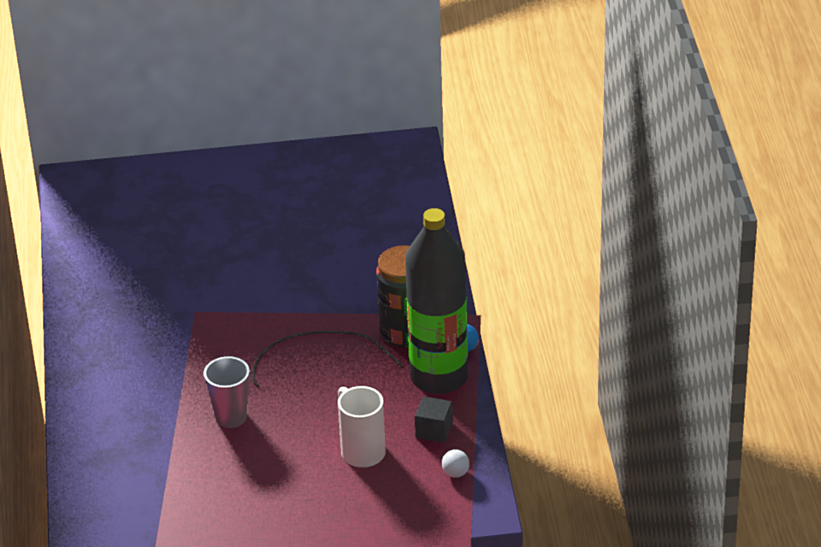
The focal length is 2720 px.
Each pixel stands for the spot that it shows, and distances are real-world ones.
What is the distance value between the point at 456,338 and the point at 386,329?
166mm

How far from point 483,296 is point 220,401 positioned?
4.580 ft

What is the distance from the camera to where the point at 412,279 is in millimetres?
3963

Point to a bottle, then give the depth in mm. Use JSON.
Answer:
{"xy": [436, 308], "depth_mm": 3978}

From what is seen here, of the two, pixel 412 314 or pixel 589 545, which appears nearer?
pixel 412 314

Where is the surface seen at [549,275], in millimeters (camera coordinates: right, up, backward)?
(274, -4, -5368)

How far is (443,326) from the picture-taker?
4002 mm

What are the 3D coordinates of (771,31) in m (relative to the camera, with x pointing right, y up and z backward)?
(0.794, 0.533, -5.978)

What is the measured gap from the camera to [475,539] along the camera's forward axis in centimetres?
386.0

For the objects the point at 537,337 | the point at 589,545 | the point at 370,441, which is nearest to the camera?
the point at 370,441

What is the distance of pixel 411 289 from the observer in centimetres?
397.9

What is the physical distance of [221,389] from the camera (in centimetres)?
398.4

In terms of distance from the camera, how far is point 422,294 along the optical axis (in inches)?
156.22

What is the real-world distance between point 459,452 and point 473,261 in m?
1.50

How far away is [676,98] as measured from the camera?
12.875 feet

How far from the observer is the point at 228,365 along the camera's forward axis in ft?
13.24

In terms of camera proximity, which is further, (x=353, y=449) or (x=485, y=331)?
(x=485, y=331)

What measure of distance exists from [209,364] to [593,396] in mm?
1260
